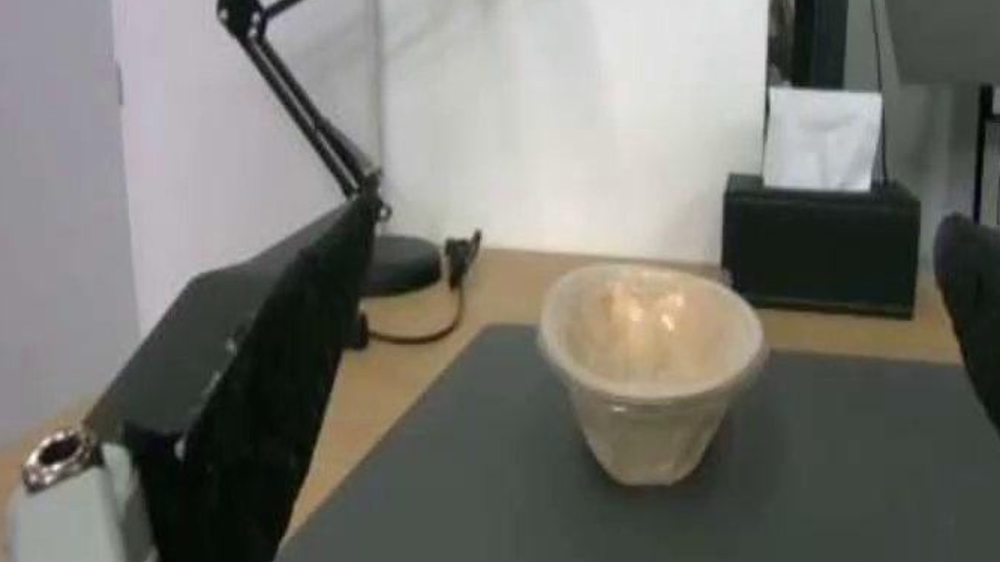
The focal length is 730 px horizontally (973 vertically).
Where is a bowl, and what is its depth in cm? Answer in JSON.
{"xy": [654, 351], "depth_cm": 56.4}
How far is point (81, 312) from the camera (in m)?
1.01
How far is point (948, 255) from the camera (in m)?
0.12
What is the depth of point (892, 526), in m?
0.43
